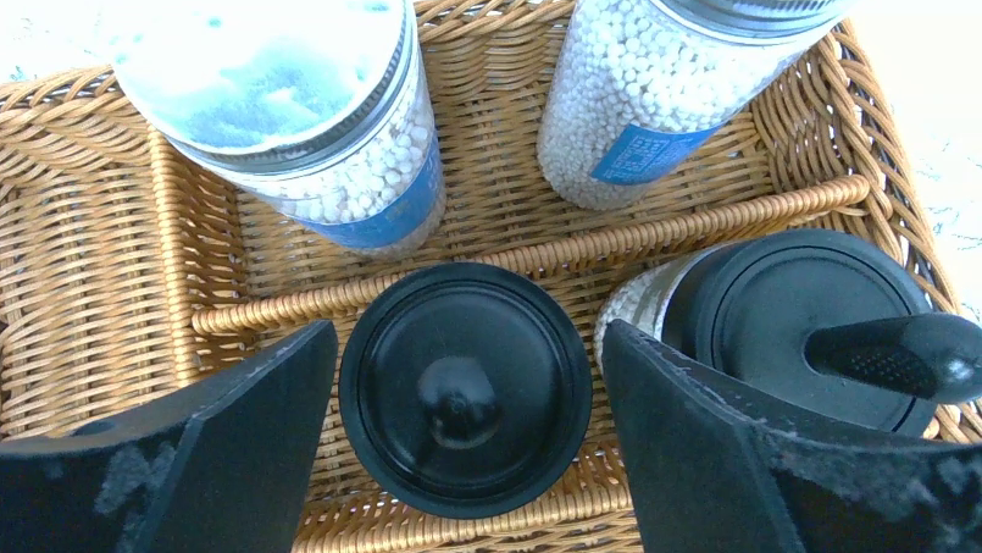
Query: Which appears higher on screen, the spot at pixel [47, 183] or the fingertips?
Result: In the image, the spot at pixel [47, 183] appears higher than the fingertips.
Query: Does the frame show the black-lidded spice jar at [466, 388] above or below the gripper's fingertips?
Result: In the frame, the black-lidded spice jar at [466, 388] is below the gripper's fingertips.
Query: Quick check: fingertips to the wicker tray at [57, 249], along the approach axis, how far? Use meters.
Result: Approximately 0.079 m.
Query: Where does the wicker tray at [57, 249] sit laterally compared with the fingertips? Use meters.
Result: About 0.190 m to the left.
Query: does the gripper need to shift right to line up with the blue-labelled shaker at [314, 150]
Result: no
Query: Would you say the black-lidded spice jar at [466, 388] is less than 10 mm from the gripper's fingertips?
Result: no
